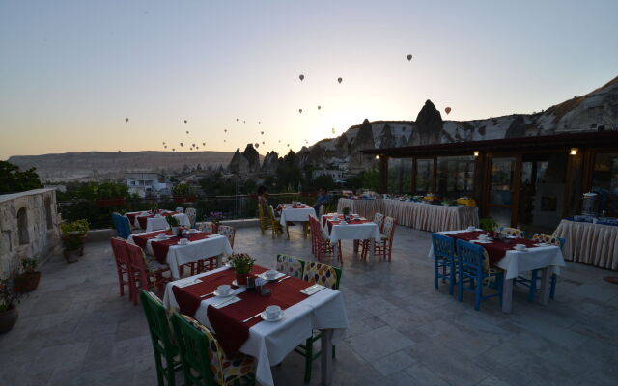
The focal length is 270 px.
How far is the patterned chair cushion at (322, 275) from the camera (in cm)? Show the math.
Endpoints: (303, 272), (341, 278)
Physical span ≈ 37.3 cm
Span in the image = √((341 − 303)² + (278 − 272)²) = 38 px
Distance = focal length × physical span / span in the image = 270 × 37.3 / 38 = 265.0 cm
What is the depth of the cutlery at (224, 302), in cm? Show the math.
Endpoints: (211, 305), (238, 297)
Physical span ≈ 21.4 cm
Span in the image = √((238 − 211)² + (305 − 297)²) = 28 px
Distance = focal length × physical span / span in the image = 270 × 21.4 / 28 = 206.4 cm
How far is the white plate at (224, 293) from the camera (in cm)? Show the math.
Endpoints: (213, 293), (235, 293)
Physical span ≈ 18.0 cm
Span in the image = 235 − 213 = 22 px
Distance = focal length × physical span / span in the image = 270 × 18.0 / 22 = 220.9 cm
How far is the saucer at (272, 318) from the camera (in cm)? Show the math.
Endpoints: (260, 316), (284, 316)
Physical span ≈ 16.5 cm
Span in the image = 284 − 260 = 24 px
Distance = focal length × physical span / span in the image = 270 × 16.5 / 24 = 185.6 cm
